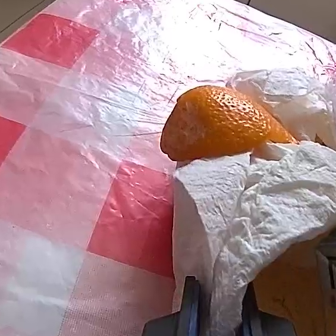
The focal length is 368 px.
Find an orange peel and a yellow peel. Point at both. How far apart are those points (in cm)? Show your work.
Orange peel: at (215, 123), depth ~ 14.0 cm
Yellow peel: at (292, 290), depth ~ 12.3 cm
Gap across the image ~ 6.7 cm
Depth gap = 14.0 - 12.3 = 1.7 cm
Total distance = sqrt(gap across the image**2 + depth gap**2) = sqrt(6.7**2 + 1.7**2) = 6.9 cm
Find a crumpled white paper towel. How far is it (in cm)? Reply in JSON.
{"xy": [263, 214], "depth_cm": 10.9}
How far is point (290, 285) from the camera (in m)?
0.123
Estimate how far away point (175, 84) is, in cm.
23.2
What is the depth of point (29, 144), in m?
0.166
